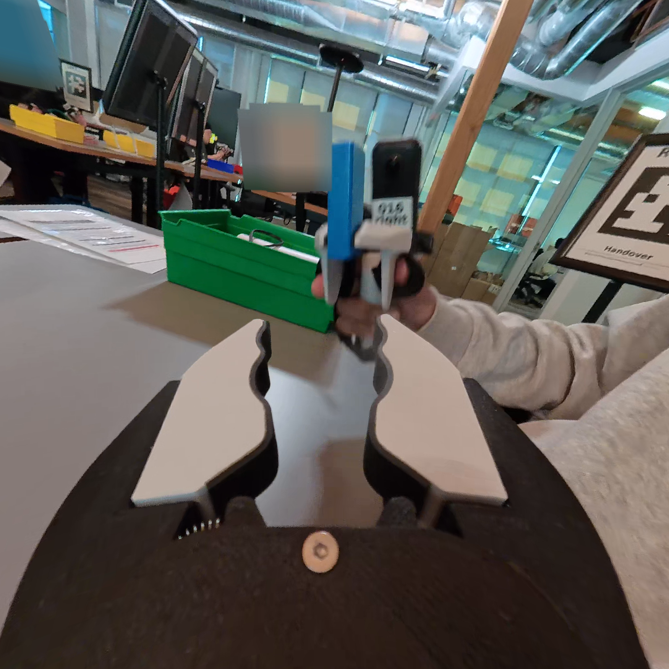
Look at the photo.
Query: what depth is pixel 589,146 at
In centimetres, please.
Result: 309.6
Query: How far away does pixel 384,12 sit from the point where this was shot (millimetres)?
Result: 3632
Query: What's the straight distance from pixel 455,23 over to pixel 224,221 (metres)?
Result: 4.323
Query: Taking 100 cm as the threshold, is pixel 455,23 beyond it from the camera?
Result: Yep.
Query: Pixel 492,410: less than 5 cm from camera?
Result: Nope.
